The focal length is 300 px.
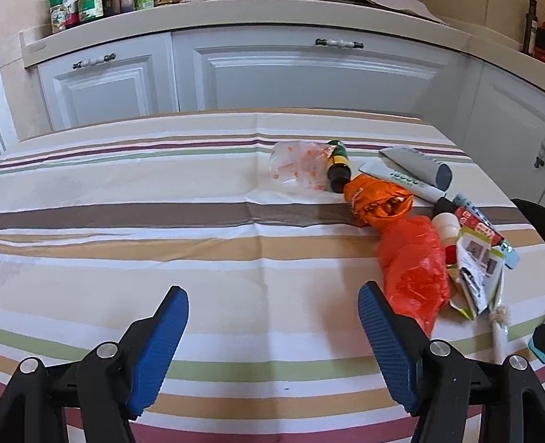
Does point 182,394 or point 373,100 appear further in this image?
point 373,100

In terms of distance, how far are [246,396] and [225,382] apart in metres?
0.014

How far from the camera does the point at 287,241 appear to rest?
218mm

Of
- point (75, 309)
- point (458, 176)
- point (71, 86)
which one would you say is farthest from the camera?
point (71, 86)

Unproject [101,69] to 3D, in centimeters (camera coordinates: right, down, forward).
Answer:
(-41.7, -36.8, 56.1)

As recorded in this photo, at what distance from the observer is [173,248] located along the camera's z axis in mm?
209

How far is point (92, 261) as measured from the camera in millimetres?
195

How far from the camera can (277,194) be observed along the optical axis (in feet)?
0.862

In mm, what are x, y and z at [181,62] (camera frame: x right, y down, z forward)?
(-214, -374, 602)

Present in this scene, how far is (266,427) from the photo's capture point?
0.391 ft

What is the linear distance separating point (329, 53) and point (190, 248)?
628 millimetres

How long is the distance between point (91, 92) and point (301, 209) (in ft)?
2.209

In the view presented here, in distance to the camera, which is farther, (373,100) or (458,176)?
(373,100)

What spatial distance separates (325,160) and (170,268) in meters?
0.171

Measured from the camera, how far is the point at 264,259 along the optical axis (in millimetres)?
204

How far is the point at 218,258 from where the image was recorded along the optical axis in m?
0.204

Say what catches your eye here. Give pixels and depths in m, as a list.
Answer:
- shared striped table (124, 229): 0.223 m
- orange bag (413, 273): 0.137 m

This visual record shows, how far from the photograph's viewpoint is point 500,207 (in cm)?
25.7
